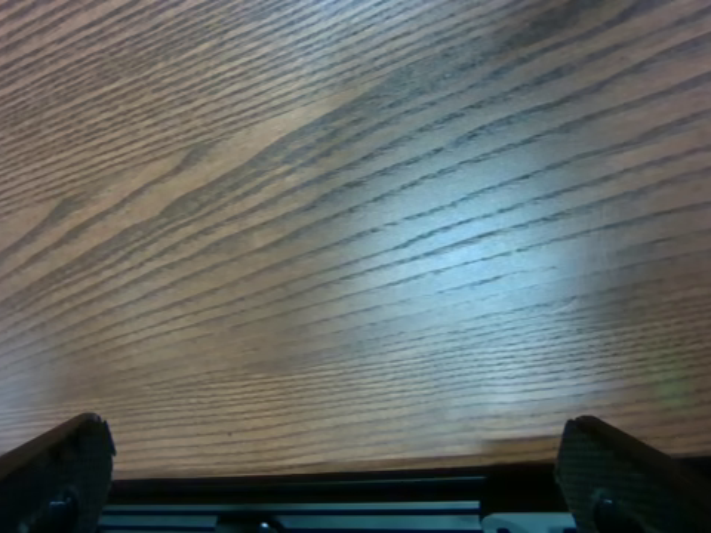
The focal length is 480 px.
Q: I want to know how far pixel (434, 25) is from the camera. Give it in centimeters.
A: I'd say 14.3cm.
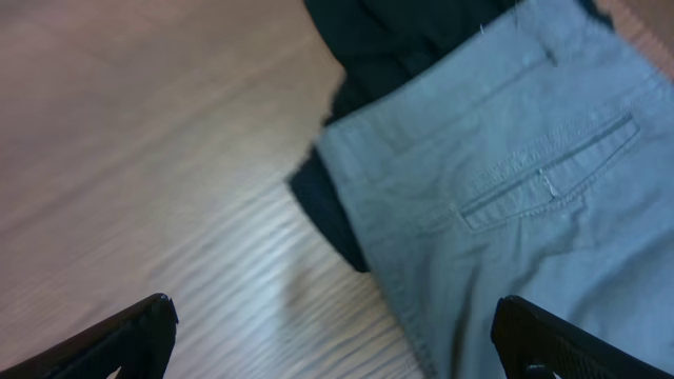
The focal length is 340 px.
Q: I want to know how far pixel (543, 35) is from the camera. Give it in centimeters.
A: I'd say 24.1cm.
